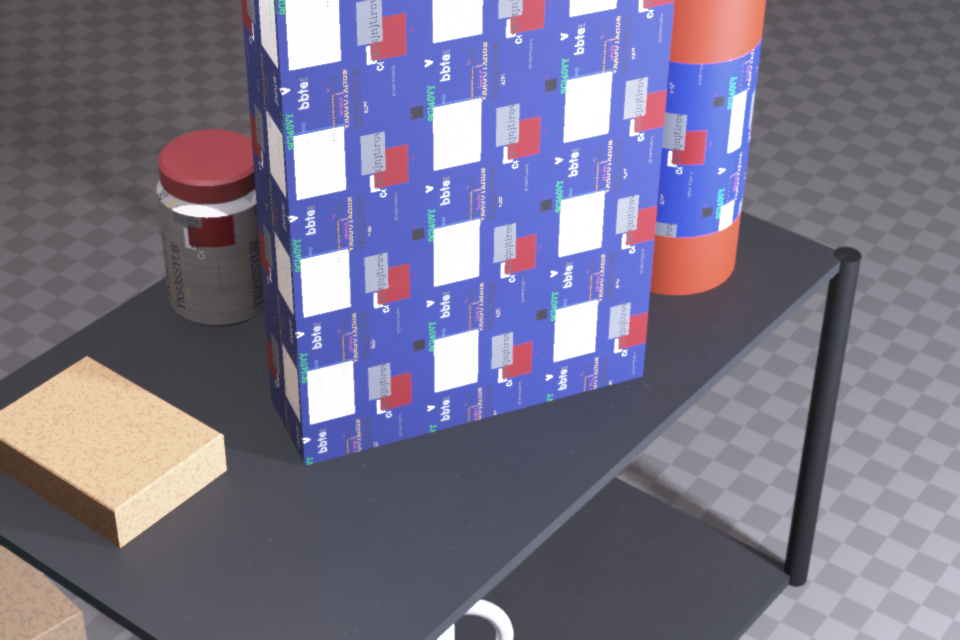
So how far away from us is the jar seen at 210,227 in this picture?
96.6 centimeters
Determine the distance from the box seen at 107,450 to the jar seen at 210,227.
14.1 centimeters
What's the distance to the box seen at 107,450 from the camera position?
89.2 centimeters
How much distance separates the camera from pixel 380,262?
86.5 centimeters
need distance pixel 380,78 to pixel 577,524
53.6 centimeters
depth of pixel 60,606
113.9 centimeters
